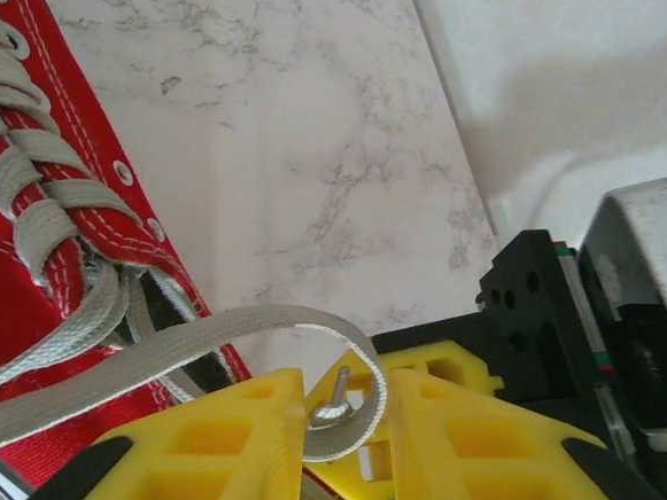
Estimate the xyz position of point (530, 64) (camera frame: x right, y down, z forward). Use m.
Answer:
(0.244, -0.229, 0.547)

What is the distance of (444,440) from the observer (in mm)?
65

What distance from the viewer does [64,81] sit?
12.5cm

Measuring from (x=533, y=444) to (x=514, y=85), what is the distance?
0.592 m

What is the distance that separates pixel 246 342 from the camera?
0.685 feet

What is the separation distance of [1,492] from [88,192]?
0.091m

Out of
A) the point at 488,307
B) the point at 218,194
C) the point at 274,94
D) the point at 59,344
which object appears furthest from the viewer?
the point at 274,94

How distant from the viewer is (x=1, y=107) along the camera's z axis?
0.323 ft

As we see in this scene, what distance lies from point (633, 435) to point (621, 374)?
2.0 centimetres

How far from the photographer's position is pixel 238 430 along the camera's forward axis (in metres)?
0.072

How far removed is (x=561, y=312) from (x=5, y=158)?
14.0 cm

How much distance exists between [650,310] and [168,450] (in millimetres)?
86

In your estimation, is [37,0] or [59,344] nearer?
[59,344]

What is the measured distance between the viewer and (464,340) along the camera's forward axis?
0.129 metres

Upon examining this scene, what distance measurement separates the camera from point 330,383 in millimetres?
131

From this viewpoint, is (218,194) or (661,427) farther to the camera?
(218,194)

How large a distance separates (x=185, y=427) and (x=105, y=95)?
15.4 cm

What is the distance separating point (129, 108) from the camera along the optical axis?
0.185 m

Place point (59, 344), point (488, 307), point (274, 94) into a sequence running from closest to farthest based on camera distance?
point (59, 344), point (488, 307), point (274, 94)

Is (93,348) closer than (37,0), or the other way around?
(93,348)

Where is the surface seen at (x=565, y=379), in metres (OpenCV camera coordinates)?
(0.063, 0.035, 0.120)

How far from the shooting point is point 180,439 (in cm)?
6.8

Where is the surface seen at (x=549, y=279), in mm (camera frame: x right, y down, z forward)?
(63, 9, 129)
